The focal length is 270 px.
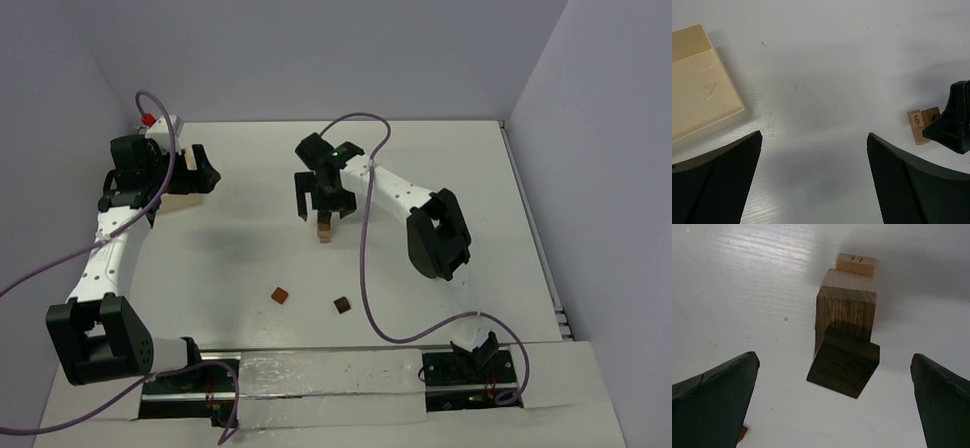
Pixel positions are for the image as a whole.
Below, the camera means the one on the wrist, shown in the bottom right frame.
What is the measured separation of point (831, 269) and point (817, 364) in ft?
0.209

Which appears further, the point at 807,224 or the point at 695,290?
the point at 695,290

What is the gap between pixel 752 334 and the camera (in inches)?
9.07

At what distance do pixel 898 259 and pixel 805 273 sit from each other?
6.5cm

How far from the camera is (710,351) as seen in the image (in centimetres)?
25.1

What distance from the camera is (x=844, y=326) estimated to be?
13.9cm

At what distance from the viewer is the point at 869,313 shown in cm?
13.2

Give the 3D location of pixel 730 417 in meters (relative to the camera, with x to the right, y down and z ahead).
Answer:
(-0.039, 0.035, 0.122)

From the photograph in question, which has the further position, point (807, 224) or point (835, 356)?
point (807, 224)

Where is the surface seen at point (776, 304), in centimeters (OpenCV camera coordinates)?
(-3.4, -2.4, 20.9)

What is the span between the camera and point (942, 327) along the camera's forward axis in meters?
0.193

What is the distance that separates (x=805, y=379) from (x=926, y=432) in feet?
0.465

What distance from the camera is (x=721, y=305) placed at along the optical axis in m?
0.219

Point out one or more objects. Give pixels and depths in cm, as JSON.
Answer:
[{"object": "dark brown cube", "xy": [844, 361], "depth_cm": 13.6}, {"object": "tan-brown block", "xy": [845, 303], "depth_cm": 13.2}, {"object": "pale numbered block", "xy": [856, 263], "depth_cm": 16.6}]

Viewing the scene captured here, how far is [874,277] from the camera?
0.182m

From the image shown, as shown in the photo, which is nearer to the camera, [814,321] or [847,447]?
[814,321]

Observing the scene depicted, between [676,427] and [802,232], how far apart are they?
5.26 inches

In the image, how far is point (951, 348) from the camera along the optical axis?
0.658ft
